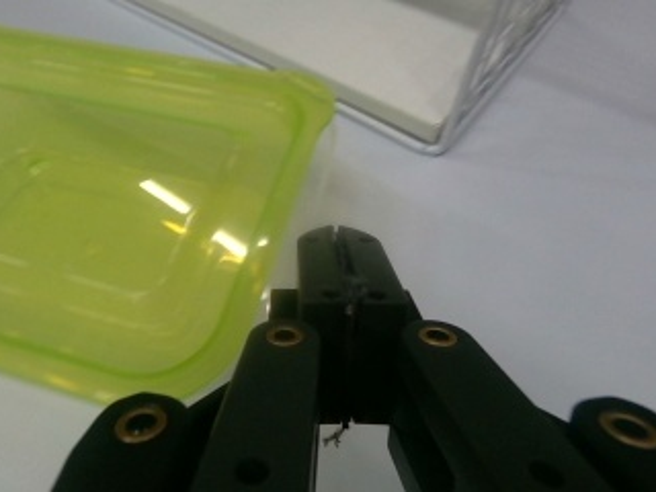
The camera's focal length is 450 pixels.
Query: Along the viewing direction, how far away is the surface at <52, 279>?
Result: Maybe 15.8 cm.
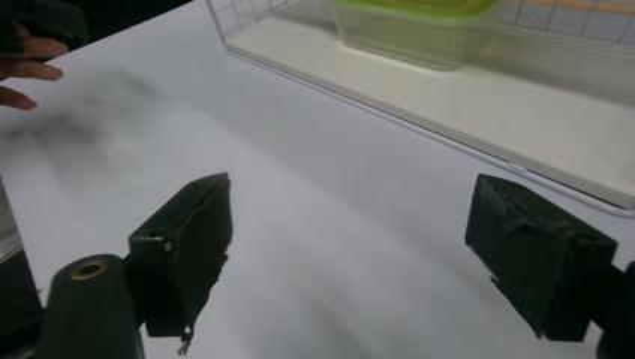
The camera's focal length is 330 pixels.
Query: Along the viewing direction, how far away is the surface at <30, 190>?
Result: Maybe 27.0 cm.
